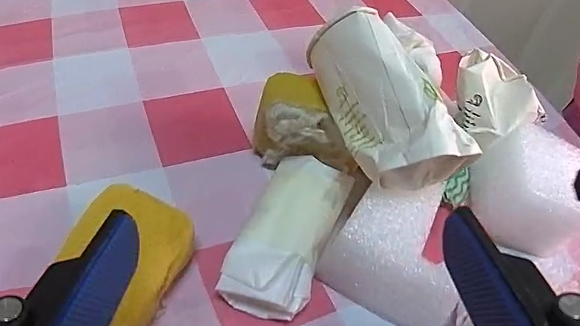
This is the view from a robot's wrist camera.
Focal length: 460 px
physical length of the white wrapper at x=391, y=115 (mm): 95
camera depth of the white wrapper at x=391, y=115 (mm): 199
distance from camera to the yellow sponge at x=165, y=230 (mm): 195
